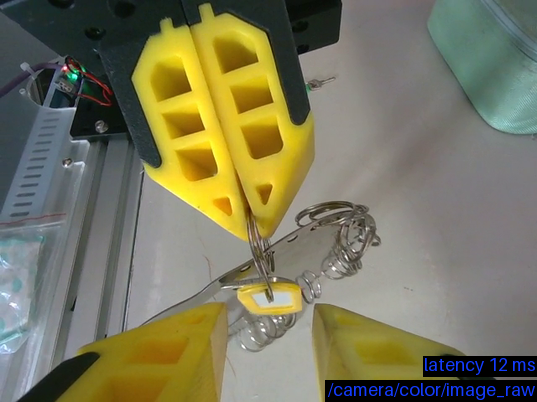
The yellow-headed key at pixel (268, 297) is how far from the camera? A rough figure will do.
11 cm.

